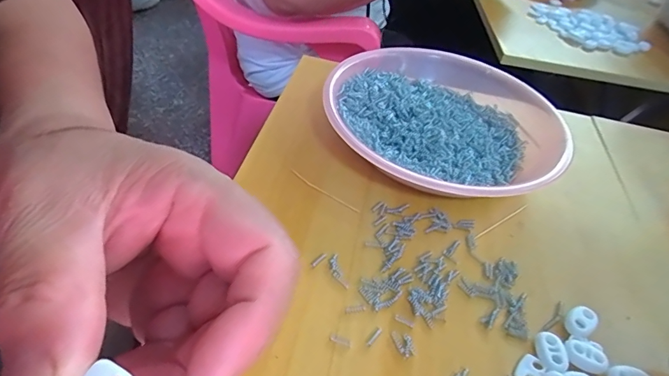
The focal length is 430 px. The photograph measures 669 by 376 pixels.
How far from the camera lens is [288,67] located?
710 millimetres

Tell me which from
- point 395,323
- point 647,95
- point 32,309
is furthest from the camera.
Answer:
point 647,95

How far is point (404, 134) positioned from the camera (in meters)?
0.329

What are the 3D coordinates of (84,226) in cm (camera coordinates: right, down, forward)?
(-6.7, 1.0, 11.5)

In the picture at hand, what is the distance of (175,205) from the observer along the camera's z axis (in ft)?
0.404

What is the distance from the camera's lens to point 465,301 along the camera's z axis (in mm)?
253

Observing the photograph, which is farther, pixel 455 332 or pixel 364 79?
pixel 364 79

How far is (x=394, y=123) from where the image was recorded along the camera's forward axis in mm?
337

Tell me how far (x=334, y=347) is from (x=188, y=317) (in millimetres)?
111

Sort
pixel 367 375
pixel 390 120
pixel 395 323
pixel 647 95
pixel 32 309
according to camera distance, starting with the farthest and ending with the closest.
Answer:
pixel 647 95
pixel 390 120
pixel 395 323
pixel 367 375
pixel 32 309

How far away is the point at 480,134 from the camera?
0.346 metres

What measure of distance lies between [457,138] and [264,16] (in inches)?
15.91

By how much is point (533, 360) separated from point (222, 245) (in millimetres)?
191

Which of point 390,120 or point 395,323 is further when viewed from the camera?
point 390,120

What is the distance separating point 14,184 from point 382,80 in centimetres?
29.8

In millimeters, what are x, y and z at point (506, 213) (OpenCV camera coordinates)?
(121, 18, 303)

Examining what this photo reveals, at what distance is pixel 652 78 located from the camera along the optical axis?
20.30 inches

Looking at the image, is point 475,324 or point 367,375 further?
point 475,324

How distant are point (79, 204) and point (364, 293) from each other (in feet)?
0.539

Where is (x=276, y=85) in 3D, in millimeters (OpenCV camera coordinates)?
(-100, -175, 736)

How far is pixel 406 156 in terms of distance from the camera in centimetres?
30.9

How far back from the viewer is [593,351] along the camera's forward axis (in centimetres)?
23.2

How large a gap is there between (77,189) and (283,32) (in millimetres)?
543
